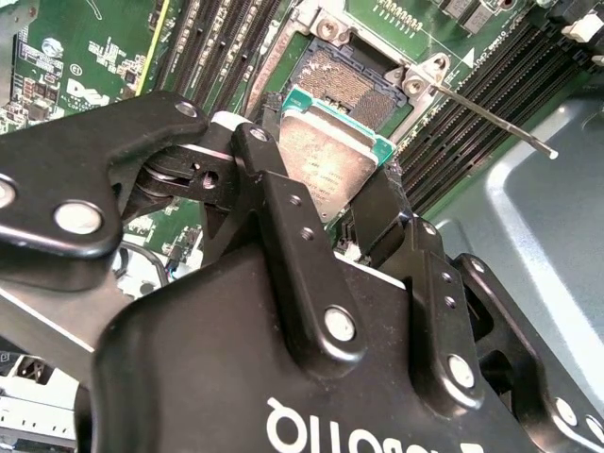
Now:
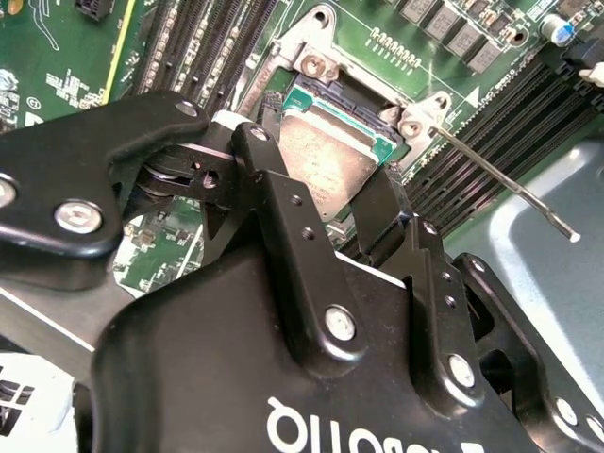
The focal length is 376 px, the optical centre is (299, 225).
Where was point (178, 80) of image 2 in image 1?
[207, 46]
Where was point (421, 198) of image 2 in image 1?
[423, 156]
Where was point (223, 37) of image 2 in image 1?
[247, 5]
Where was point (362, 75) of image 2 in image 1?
[371, 37]
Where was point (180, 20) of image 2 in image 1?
out of view
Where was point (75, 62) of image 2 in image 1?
[116, 30]
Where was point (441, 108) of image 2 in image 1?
[440, 68]
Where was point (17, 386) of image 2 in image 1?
hidden
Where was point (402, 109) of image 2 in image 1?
[406, 69]
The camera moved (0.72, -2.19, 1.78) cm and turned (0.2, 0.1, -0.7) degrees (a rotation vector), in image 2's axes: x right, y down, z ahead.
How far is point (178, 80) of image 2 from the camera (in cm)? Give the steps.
Same point in image 1: (207, 46)
Lens distortion: small
Without the rotation = (207, 46) rotated by (-0.2, -0.1, 0.7) degrees = (209, 46)
Shift in y = 46 − 80 = -34 px
Pixels from centre = 46 − 225 = -179 px
Depth = (focal length × move down − pixels from centre × move ahead) ÷ shift = (376 × (-2.19) − (-179) × 1.78) ÷ (-34) = (-823.44 − (-318.62)) ÷ (-34) = -504.82 ÷ (-34) = 14.8 cm
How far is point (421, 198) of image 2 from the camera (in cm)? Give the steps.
Same point in image 1: (423, 156)
Lens distortion: small
Without the rotation = (423, 156) rotated by (-0.2, -0.1, 0.7) degrees = (423, 159)
Shift in y = 159 − 198 = -39 px
Pixels from centre = 159 − 225 = -66 px
Depth = (focal length × move down − pixels from centre × move ahead) ÷ shift = (376 × (-2.19) − (-66) × 1.78) ÷ (-39) = (-823.44 − (-117.48)) ÷ (-39) = -705.96 ÷ (-39) = 18.1 cm
